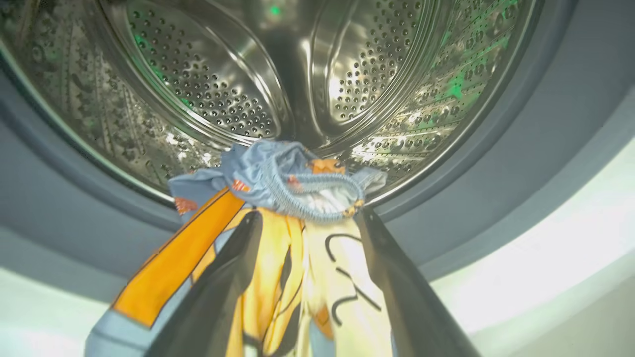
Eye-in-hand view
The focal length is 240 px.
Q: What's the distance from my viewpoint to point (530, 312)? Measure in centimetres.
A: Around 16.1 cm.
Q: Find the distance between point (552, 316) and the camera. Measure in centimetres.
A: 15.7 cm, roughly.
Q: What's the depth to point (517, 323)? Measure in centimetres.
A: Close to 16.7 cm.
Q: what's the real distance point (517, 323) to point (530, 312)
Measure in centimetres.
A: About 1.3 cm, straight-line.
